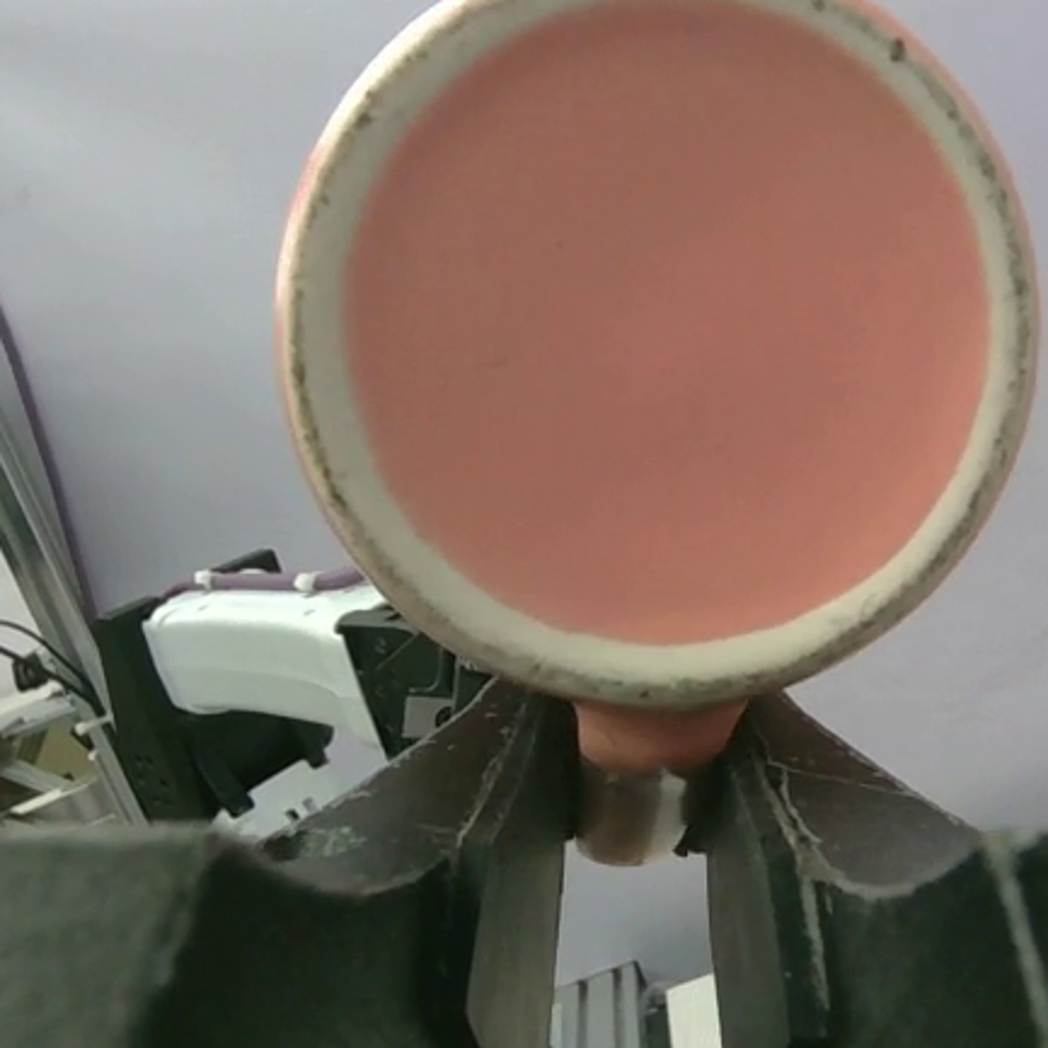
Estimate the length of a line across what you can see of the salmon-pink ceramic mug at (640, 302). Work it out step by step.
True span ≈ 6.0 cm
Opposite edges: (424, 17), (888, 628)
Apparent span = sqrt((888 - 424)^2 + (628 - 17)^2) = 767 px
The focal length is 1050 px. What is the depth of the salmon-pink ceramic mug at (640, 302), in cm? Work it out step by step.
Depth = focal length * true span / apparent span = 1050 * 6.0 / 767 = 8.2 cm
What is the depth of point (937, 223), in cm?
8.2
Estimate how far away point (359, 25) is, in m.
0.734
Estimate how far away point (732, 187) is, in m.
0.081
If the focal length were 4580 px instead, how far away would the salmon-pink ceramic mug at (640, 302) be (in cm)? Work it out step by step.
Depth = focal length * true span / apparent span = 4580 * 6.0 / 767 = 35.8 cm
